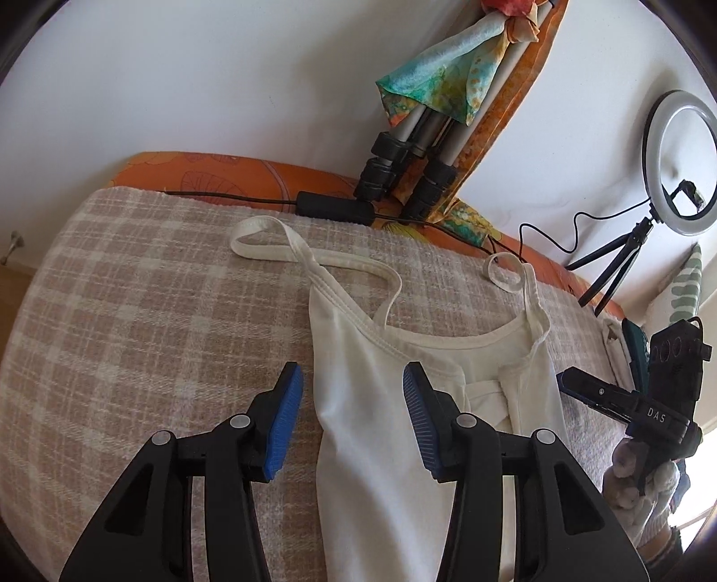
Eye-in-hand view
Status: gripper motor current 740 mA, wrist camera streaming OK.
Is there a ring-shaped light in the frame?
Yes, there's one on the right side.
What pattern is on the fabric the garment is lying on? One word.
Plaid
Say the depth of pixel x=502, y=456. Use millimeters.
about 61 millimeters
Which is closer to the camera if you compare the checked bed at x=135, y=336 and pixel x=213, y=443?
pixel x=213, y=443
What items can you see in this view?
A cream strappy garment, a ring light on a stand, black cables, folded colourful cloth, a gloved hand with a handheld device, and black gripper jaws.
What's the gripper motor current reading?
740 mA
